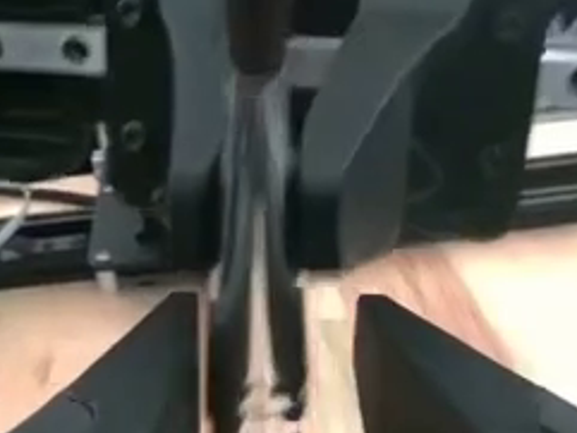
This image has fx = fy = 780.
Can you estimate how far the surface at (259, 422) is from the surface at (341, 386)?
338 mm
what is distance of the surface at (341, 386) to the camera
420 mm
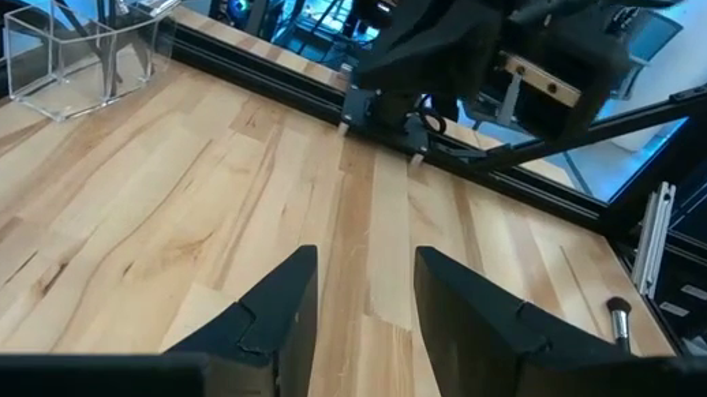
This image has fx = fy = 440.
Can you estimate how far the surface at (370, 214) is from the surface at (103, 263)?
259 mm
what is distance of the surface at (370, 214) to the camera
468 mm
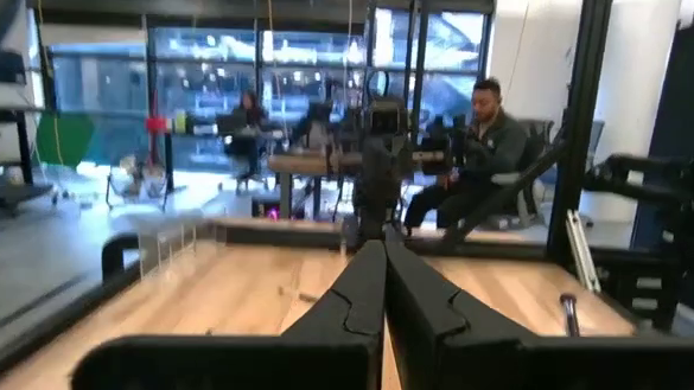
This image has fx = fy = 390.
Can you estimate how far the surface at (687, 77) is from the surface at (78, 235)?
4455 mm
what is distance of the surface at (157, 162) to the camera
4167 mm
